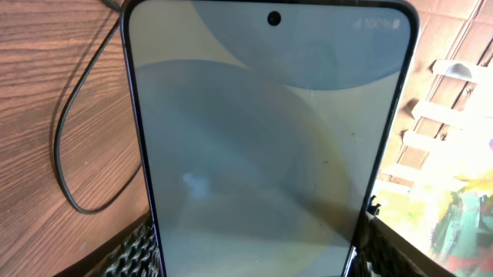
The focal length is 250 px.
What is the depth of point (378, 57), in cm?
6.7
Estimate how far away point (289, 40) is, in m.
0.066
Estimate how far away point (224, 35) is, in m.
0.066
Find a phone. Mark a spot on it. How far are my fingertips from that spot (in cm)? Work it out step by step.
Where the fingertips would meet: at (244, 227), depth ≈ 9.5 cm
Phone: at (266, 78), depth ≈ 7.1 cm
Forward = object depth - fingertip depth = 7.1 - 9.5 = -2.4 cm
Right of the fingertips ≈ 0.6 cm
Down from the fingertips ≈ -5.1 cm
Straight-line distance = √(forward² + right² + down²) = √((-2.4)² + 0.6² + (-5.1)²) = 5.7 cm
